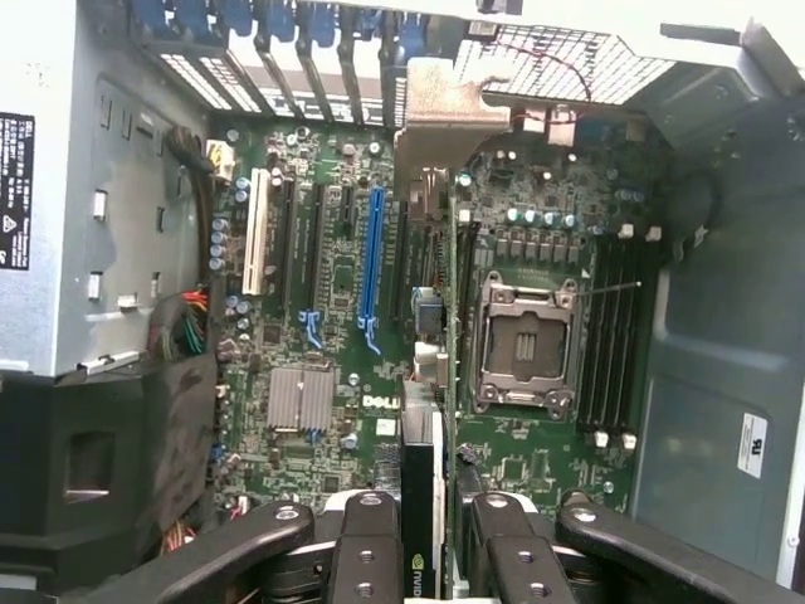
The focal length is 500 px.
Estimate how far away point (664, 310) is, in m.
0.352
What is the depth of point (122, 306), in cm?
26.0
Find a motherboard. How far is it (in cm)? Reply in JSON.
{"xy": [340, 313], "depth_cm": 35.5}
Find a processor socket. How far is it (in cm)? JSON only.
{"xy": [523, 327], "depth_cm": 35.6}
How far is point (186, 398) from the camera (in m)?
0.287
